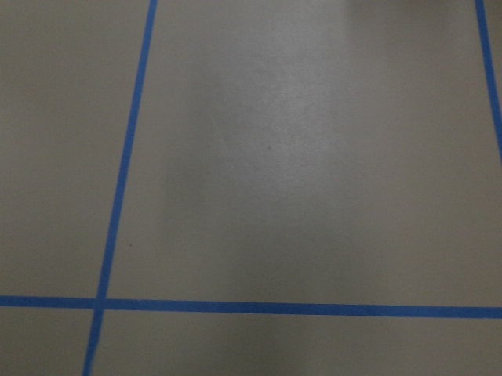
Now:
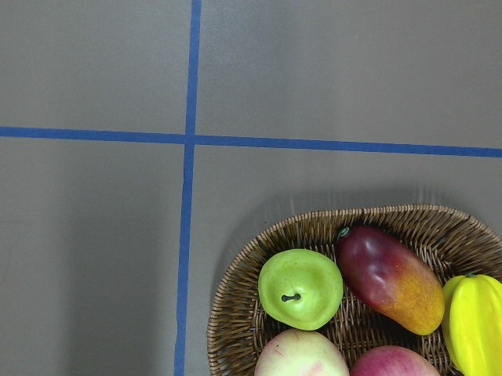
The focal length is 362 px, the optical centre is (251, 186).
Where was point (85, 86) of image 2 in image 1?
[381, 254]
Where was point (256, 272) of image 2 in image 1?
out of view
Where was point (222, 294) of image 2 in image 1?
out of view
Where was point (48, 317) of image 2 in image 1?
out of view
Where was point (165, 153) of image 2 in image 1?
[479, 331]
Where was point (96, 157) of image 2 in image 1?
[403, 335]
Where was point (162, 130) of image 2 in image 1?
[471, 303]
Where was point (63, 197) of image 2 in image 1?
out of view
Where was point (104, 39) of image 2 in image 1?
[393, 204]
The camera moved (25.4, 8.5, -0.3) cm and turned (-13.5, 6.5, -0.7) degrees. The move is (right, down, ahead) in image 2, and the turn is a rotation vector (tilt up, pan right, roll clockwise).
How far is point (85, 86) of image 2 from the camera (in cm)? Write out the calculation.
Same point in image 1: (381, 254)
Lens distortion: small
Corrected for the turn = (381, 254) rotated by (13.5, -6.5, 0.7) degrees = (334, 168)
Disparity in x = 334 - 85 = 249 px
Pixels from centre = 334 - 251 = 83 px
Depth = (focal length · move right - pixels from centre · move ahead) / disparity = (362 · 25.4 - 83 · (-0.3)) / 249 = (9194.8 - (-24.9)) / 249 = 9219.7 / 249 = 37.0 cm
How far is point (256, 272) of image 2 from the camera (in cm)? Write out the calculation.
Same point in image 1: out of view, so can't triangulate
Estimated depth ≈ 35.3 cm
